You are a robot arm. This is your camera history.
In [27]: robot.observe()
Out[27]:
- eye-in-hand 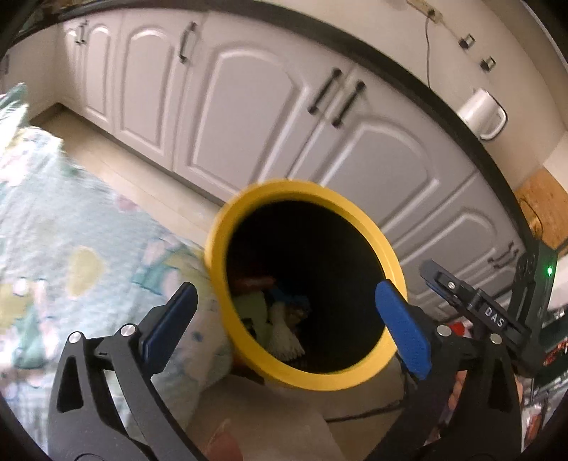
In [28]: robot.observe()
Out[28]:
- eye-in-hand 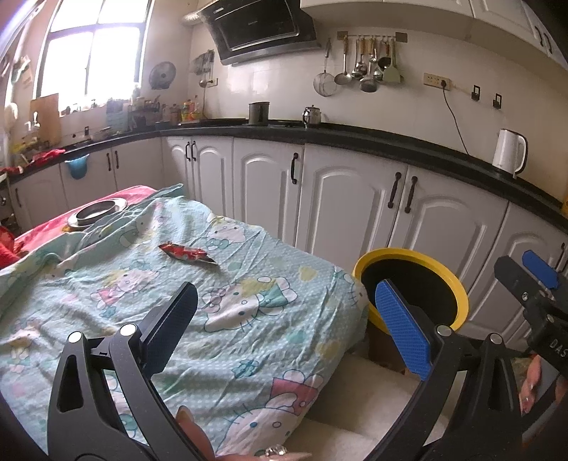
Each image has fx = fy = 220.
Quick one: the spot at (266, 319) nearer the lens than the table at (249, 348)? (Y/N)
N
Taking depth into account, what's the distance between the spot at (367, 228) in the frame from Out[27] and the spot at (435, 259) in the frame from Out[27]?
50.2 cm
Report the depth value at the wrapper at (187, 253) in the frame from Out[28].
33.1 cm
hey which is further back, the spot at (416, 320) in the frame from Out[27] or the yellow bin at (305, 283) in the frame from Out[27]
the yellow bin at (305, 283) in the frame from Out[27]
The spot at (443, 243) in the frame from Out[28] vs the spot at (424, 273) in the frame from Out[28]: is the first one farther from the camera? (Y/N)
Y
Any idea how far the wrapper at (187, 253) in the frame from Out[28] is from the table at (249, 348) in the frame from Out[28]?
19.3 cm
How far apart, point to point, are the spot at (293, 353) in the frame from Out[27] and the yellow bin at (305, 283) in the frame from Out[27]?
15.3 cm
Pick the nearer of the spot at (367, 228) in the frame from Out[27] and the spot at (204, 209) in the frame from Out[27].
the spot at (367, 228) in the frame from Out[27]
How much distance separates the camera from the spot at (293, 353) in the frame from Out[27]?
33.5 cm
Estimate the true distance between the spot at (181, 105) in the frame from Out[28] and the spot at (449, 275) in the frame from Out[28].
231.1 cm
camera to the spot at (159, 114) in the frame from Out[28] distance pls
165.6 cm
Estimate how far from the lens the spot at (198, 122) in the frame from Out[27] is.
56.6 cm
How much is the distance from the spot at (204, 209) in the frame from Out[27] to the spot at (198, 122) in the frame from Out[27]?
36.2 cm
